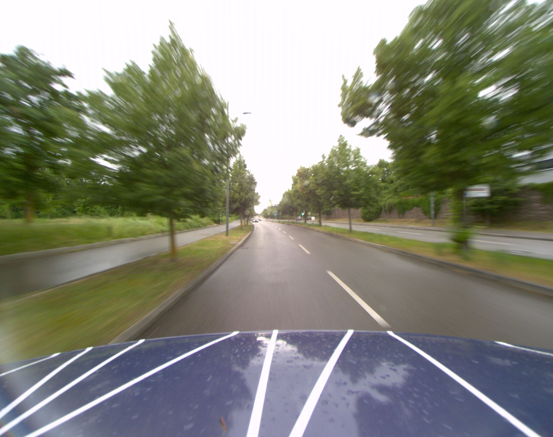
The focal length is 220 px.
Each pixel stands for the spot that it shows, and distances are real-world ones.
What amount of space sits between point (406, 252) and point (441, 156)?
3818 mm

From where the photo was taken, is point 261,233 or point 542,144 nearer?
point 542,144

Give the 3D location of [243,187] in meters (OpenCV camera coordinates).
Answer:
(-3.73, -3.57, 25.44)

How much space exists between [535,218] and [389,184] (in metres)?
21.8

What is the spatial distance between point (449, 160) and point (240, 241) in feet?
38.0

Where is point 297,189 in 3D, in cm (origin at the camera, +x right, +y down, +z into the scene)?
(271, -380, 2943)

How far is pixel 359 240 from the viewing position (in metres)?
12.7

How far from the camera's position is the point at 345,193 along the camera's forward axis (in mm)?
16659

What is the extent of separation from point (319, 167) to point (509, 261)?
38.8 ft

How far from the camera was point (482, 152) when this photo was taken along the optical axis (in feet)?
17.9

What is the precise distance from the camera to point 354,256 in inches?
346

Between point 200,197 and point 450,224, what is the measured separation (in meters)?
8.27

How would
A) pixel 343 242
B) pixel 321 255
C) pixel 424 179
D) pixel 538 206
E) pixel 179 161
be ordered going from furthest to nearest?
pixel 538 206 → pixel 343 242 → pixel 321 255 → pixel 424 179 → pixel 179 161

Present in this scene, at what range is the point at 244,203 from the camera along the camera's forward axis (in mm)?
28201

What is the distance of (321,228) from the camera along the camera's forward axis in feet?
74.3

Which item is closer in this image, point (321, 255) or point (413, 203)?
point (321, 255)

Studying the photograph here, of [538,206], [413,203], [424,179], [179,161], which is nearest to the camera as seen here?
[179,161]

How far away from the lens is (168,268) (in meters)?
6.74

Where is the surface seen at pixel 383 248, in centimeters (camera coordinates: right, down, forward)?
(466, 131, 969)

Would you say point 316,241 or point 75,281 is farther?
point 316,241

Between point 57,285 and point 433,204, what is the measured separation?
29.5 metres

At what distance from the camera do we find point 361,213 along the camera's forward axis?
1632 inches

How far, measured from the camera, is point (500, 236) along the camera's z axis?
13.9 meters
